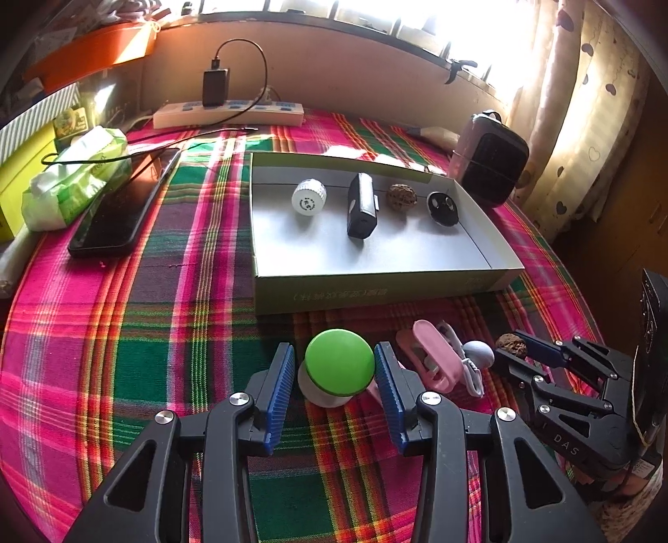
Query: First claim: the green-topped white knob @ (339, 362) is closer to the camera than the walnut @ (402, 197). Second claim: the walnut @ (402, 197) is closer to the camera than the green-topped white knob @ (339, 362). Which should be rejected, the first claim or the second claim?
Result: the second claim
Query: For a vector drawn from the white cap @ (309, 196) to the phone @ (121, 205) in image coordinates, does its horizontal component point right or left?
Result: left
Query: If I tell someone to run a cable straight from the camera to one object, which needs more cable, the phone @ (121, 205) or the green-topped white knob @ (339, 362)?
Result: the phone
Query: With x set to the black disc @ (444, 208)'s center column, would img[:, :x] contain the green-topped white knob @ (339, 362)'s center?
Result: yes
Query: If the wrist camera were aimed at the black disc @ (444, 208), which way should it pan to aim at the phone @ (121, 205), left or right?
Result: left
